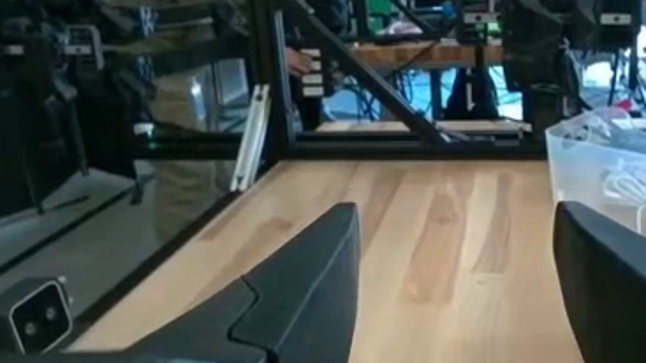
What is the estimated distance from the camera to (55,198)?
10.336 feet

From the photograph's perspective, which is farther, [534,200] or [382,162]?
[382,162]

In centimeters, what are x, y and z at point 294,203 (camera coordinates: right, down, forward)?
(-2.9, 2.4, 66.0)

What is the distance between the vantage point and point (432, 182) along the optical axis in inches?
26.27

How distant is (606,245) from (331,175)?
2.131 ft

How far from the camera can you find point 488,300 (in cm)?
43.3

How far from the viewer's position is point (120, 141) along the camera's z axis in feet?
2.939

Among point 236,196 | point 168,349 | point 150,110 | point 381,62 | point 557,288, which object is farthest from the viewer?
point 381,62

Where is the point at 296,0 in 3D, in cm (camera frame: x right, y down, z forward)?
(-3.2, -22.9, 73.1)

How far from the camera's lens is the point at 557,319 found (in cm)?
39.7

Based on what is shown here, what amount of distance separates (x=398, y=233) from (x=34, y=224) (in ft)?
8.775

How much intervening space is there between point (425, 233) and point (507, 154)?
0.734 ft

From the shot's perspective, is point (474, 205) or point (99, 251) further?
point (99, 251)

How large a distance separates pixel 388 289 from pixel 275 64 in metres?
0.397

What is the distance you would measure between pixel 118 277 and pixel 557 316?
378 mm

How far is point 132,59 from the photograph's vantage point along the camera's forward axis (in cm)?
89.3

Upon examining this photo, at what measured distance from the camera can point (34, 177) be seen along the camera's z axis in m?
2.980

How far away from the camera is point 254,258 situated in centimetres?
54.9

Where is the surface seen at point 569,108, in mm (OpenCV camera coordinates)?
(299, -88, 659)

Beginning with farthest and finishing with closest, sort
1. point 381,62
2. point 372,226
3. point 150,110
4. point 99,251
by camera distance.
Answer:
point 99,251 → point 381,62 → point 150,110 → point 372,226

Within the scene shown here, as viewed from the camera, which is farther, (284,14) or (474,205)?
(284,14)

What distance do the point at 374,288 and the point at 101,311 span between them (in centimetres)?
21.7

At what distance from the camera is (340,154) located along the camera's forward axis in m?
0.788
